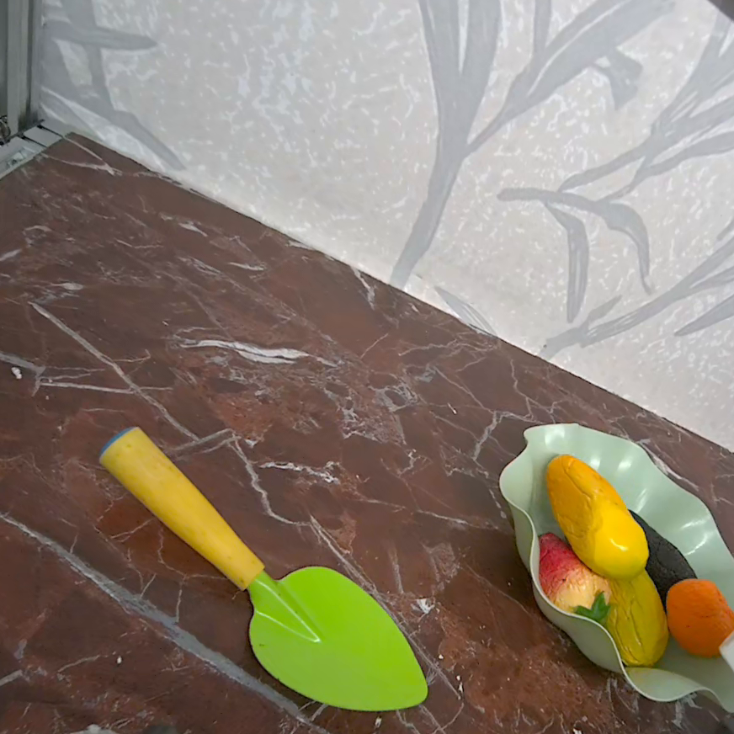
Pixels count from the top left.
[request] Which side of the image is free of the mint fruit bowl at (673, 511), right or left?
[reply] left
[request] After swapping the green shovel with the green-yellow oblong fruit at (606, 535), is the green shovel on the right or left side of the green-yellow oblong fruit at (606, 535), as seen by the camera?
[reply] right
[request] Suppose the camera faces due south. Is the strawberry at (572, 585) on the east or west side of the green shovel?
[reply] west
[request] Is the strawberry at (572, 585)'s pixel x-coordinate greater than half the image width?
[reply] yes
